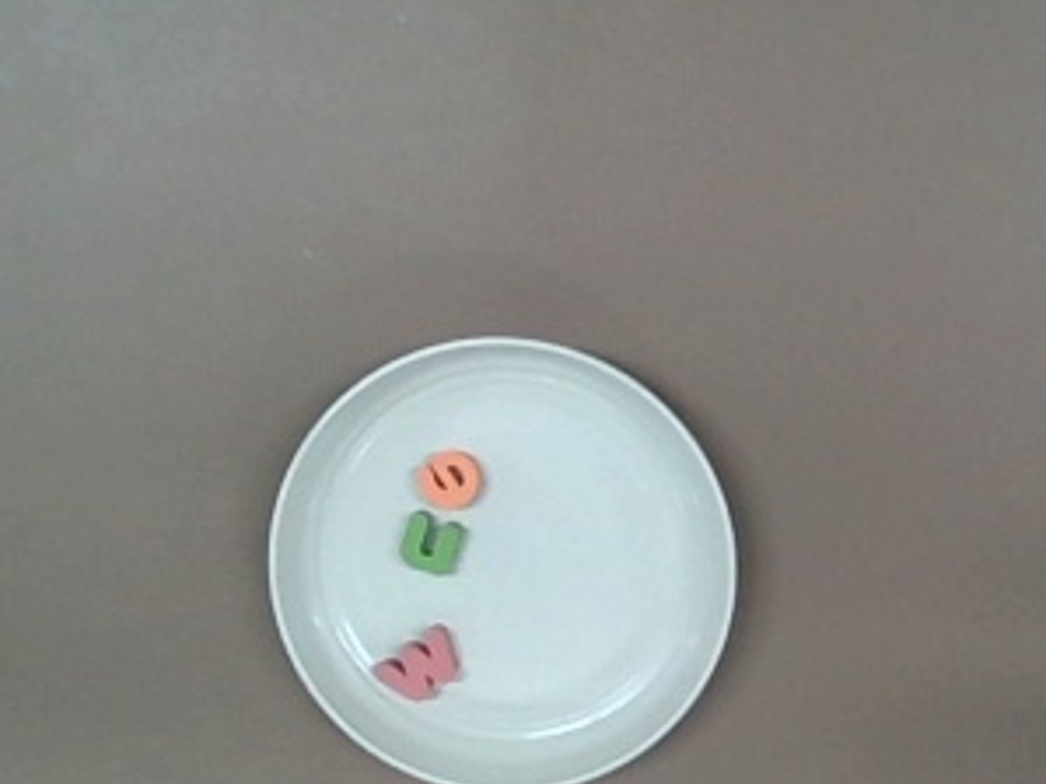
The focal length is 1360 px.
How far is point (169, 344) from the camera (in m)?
0.592
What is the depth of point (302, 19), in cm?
57.2
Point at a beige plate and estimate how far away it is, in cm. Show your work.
Position in the image: (603, 544)
Edges: (267, 567), (736, 567)
Apparent size = 736 - 267 = 469 px
Actual size ≈ 20.1 cm
Distance from the camera = focal length × actual size / apparent size = 1360 × 20.1 / 469 = 58.3 cm
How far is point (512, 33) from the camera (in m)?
0.569
